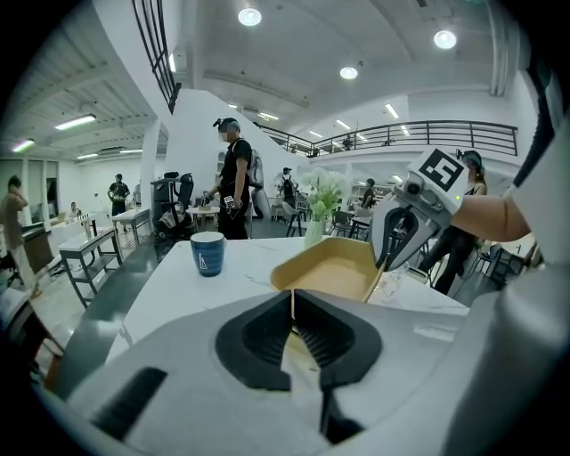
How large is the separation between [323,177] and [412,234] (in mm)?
293

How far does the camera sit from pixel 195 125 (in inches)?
97.19

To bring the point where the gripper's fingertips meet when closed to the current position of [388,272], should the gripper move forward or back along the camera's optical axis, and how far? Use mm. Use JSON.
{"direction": "forward", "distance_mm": 130}

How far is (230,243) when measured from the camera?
1.597 feet

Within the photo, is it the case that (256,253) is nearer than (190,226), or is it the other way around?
(256,253)

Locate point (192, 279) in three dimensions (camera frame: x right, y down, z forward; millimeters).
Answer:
(-224, 126, 263)

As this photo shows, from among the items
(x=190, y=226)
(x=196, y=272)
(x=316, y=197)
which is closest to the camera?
(x=196, y=272)

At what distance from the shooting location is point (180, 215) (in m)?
1.714

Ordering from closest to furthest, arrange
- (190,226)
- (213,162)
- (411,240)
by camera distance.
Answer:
(411,240) < (190,226) < (213,162)

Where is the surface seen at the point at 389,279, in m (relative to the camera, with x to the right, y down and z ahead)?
(0.218, 0.117, 0.238)

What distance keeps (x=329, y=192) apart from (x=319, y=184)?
0.039m

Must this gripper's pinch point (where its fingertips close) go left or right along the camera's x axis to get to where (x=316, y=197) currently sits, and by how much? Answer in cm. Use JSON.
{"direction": "right", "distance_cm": 7.8}

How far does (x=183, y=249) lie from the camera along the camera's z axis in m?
0.382

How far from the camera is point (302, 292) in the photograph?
0.318ft

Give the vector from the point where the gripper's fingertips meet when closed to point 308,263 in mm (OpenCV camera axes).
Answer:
(26, 11, 112)

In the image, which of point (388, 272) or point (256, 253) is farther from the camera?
point (256, 253)

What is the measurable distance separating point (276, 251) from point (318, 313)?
40.1cm

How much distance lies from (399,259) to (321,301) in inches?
5.30

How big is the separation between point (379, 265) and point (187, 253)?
49.3 cm

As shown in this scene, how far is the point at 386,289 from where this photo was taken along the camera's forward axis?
0.804ft

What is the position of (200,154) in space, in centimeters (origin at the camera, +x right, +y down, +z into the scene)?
(-214.8, -173.9, 272.7)

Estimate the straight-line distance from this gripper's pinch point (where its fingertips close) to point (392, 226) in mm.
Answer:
169

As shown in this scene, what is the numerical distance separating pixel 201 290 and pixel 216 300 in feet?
0.152

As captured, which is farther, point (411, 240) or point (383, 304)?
point (383, 304)

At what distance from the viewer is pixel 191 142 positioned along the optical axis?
2514 mm

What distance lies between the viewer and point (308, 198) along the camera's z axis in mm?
410

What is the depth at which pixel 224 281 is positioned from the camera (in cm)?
27.8
